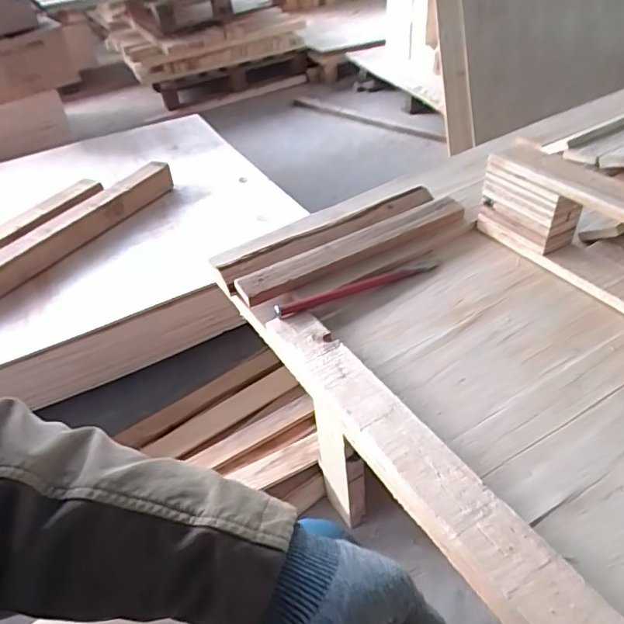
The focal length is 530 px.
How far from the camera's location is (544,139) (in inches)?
43.25

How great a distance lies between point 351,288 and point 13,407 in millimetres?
451

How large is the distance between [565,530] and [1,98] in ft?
7.167

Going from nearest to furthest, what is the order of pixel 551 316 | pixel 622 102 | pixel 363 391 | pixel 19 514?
pixel 19 514
pixel 363 391
pixel 551 316
pixel 622 102

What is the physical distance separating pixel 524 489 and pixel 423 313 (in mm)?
254

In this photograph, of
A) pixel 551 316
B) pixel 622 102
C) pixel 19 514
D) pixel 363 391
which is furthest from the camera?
pixel 622 102

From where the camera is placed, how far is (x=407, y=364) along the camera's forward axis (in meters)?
0.613

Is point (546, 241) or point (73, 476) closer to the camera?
point (73, 476)

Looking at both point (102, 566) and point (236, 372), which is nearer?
point (102, 566)

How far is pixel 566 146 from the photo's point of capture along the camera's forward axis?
94.9 centimetres

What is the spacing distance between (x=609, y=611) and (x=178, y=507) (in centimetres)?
31.9

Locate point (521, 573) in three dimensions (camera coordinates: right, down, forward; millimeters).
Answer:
(162, 202, 411)

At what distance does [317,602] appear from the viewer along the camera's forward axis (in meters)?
0.293

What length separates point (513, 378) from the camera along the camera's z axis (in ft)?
1.918

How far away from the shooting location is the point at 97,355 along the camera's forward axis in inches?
48.95

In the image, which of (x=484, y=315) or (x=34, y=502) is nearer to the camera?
(x=34, y=502)

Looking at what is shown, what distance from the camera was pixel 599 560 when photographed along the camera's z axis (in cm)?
43.0

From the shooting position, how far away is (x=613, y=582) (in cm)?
41.7

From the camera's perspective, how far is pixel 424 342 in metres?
0.636

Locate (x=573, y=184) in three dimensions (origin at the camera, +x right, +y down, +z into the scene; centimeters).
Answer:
(33.1, -16.2, 67.3)

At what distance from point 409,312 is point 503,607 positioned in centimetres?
35.8

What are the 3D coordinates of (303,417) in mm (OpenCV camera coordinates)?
(-18, 236, 1194)

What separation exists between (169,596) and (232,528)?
0.170 ft
